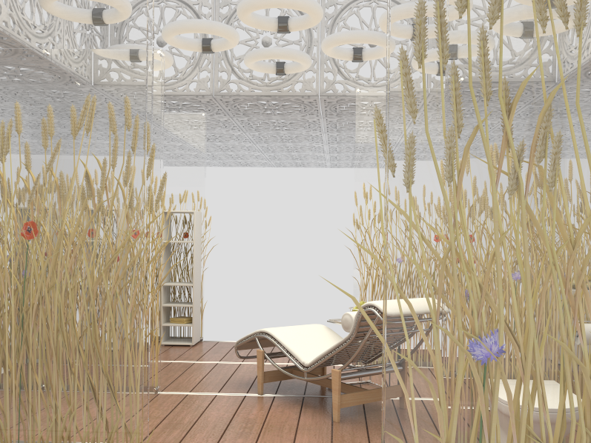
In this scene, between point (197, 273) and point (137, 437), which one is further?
point (197, 273)

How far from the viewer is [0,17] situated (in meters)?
2.52

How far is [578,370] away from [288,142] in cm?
1007

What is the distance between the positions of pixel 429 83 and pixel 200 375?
15.9ft

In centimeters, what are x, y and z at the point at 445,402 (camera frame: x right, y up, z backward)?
(26, -32, -115)

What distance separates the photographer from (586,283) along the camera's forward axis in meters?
1.13

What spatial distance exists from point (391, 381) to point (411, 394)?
1.6 inches

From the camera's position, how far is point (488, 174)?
3.78 feet

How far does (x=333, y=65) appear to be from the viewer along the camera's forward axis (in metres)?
7.52

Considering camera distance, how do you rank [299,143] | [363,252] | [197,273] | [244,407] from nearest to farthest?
[244,407], [363,252], [197,273], [299,143]

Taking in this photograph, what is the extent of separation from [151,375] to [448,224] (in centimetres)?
421

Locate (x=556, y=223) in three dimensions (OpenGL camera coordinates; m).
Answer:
(0.46, 0.00, -1.14)

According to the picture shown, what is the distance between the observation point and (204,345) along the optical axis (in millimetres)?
7206

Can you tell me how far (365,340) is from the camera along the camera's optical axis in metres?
4.06

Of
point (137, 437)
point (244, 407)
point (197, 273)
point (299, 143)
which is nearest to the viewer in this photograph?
point (137, 437)

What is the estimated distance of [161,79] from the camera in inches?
198

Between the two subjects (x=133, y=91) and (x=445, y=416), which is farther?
(x=133, y=91)

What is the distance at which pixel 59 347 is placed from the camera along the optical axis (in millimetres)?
2469

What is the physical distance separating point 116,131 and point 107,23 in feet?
1.33

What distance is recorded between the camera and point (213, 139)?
10937mm

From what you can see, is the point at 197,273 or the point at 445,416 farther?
the point at 197,273

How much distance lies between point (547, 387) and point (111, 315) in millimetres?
1739

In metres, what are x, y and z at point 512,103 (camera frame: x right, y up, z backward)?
(0.38, 0.21, -1.15)
